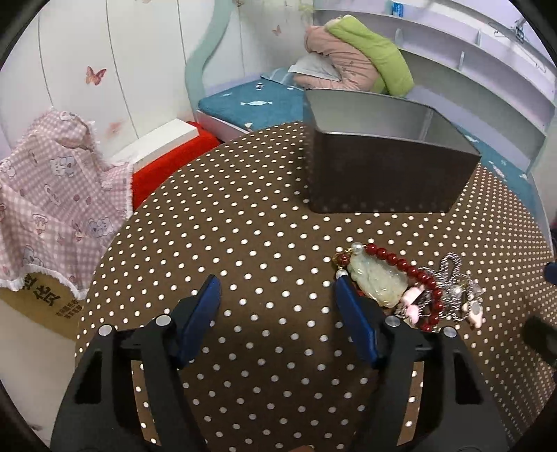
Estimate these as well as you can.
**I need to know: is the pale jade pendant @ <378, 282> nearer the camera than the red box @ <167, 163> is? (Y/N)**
Y

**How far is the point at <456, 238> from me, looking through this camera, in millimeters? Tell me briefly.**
Seen from the camera, the point at <456, 238> lies at a depth of 143 millimeters.

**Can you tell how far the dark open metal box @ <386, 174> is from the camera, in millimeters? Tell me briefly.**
Measured from the camera, the dark open metal box @ <386, 174> is 130 millimeters away.

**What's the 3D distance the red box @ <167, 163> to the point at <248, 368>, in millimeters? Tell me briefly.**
Taking depth into account, the red box @ <167, 163> and the point at <248, 368> are 1025 millimeters apart.

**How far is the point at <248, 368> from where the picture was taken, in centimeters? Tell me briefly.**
From the lens, the point at <248, 368> is about 9.7 centimeters away.

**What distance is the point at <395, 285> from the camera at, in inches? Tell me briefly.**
The distance from the camera to the point at <395, 285> is 4.3 inches.

